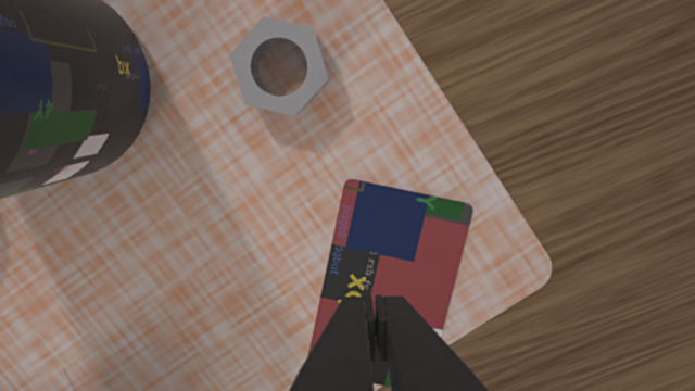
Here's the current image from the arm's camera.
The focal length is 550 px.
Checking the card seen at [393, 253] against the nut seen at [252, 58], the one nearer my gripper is the card.
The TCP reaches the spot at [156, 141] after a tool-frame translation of 3.3 inches to the left, 1.7 inches up and 2.9 inches forward.
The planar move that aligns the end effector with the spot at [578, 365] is 3.6 inches to the right and 2.0 inches down.
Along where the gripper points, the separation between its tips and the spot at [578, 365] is 2.7 inches.
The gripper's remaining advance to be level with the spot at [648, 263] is 2.7 inches.
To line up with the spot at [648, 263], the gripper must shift right.
